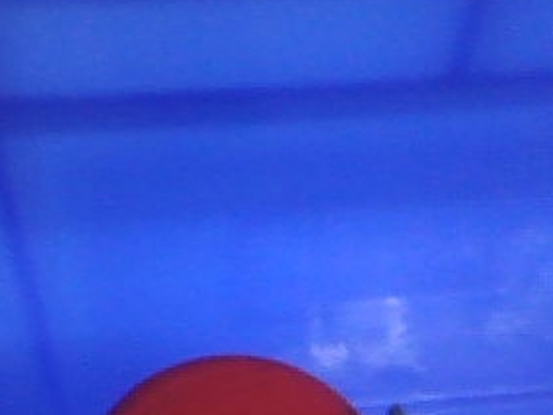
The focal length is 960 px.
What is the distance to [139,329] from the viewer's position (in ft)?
0.62

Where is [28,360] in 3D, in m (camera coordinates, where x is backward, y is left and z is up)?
(-0.191, 0.050, -0.031)

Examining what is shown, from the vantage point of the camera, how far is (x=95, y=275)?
0.17 meters

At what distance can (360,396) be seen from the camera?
0.23 m

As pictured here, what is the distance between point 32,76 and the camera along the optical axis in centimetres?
13.4

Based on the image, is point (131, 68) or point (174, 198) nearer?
point (131, 68)

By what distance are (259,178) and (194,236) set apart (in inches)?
0.70

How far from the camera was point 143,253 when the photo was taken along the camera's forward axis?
16.9 cm

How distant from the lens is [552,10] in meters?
0.14

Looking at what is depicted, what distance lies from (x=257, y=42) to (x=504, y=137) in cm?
4.7

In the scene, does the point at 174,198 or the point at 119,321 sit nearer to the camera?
the point at 174,198

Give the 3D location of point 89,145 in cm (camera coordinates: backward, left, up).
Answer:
(-14.5, 2.8, 0.9)

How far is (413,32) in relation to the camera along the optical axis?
13.8 centimetres

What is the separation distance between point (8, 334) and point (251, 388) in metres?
0.09

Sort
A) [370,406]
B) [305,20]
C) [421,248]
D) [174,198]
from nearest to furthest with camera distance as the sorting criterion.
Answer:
1. [305,20]
2. [174,198]
3. [421,248]
4. [370,406]

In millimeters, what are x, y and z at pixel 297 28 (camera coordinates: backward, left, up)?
(-134, -3, 25)

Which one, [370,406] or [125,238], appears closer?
[125,238]

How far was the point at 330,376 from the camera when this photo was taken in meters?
0.22

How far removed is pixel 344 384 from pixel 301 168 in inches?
3.17

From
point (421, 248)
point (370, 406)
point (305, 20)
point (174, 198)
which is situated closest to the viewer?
point (305, 20)

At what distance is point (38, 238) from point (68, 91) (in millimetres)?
34

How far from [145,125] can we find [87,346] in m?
0.06

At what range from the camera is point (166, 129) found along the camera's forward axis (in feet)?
0.48
